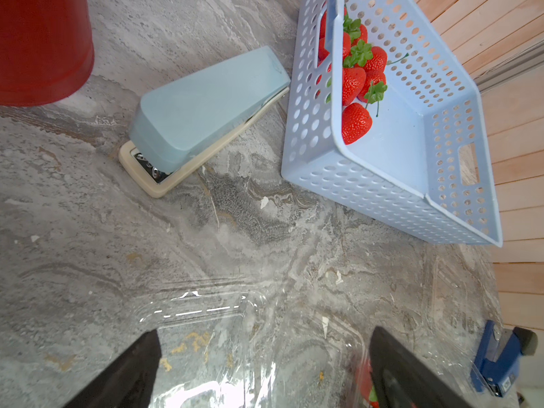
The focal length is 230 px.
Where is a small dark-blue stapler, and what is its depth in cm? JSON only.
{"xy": [505, 363], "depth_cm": 36.7}
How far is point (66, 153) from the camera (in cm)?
14.3
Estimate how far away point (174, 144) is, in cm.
11.5
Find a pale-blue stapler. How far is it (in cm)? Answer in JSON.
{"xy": [208, 105], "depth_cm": 13.2}
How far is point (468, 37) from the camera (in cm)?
51.1
